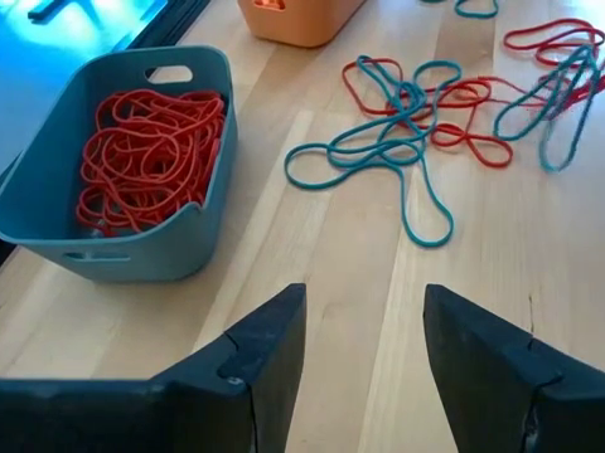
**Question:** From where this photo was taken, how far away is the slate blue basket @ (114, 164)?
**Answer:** ~26.6 cm

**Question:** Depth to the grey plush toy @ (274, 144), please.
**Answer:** I can't find the grey plush toy in this picture.

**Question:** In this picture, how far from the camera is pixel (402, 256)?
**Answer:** ~23.3 cm

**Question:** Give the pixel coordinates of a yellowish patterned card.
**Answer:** I don't see the yellowish patterned card anywhere in the frame.

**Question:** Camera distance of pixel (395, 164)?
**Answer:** ~27.4 cm

